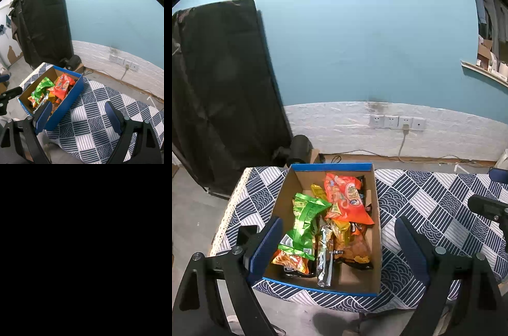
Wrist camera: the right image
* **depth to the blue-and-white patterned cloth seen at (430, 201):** 41.6cm.
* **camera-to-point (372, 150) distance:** 103.2cm.
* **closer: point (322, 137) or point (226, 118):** Point (226, 118).
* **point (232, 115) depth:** 49.3cm.
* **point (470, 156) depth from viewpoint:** 90.6cm.
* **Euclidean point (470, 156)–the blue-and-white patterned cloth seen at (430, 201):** 90.1cm.
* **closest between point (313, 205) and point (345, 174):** Point (313, 205).
